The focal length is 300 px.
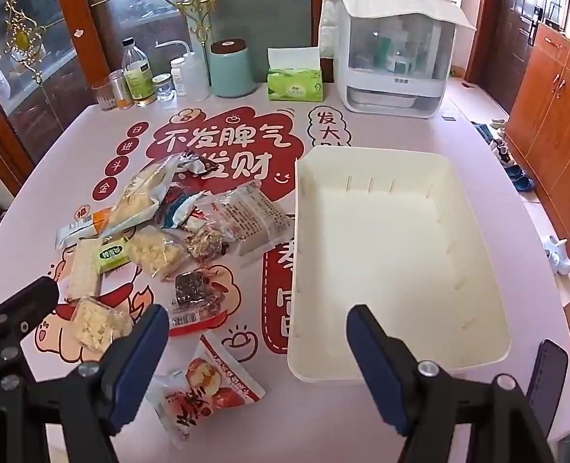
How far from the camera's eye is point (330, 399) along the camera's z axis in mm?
291

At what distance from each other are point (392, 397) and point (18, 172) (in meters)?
1.605

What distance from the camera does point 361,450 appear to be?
252 millimetres

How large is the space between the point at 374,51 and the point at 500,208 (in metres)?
0.396

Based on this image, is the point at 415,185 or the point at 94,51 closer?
the point at 415,185

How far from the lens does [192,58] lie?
602 millimetres

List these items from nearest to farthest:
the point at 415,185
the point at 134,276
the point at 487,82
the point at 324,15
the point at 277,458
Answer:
the point at 277,458
the point at 134,276
the point at 415,185
the point at 324,15
the point at 487,82

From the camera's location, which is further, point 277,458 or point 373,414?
point 373,414

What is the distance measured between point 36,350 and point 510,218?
83.6 cm

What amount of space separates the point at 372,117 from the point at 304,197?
317mm

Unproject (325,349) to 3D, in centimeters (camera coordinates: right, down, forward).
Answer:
(5.0, 13.8, 32.5)

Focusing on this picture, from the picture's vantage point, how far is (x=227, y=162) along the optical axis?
1.730 ft

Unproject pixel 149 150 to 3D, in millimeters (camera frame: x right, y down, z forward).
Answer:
(-283, -172, 562)

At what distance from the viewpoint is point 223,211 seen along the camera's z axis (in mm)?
392

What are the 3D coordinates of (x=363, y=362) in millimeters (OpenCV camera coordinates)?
(29, 47, 97)

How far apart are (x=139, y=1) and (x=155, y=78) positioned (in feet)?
0.771

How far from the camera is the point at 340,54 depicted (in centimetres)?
54.1

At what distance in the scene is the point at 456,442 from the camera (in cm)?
24.1

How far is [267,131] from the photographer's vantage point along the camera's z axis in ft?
1.921

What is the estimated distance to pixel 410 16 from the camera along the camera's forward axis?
435mm

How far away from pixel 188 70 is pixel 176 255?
1.648 feet

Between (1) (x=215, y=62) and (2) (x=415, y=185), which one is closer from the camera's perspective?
(2) (x=415, y=185)

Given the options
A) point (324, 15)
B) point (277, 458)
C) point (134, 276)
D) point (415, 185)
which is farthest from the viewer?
point (324, 15)
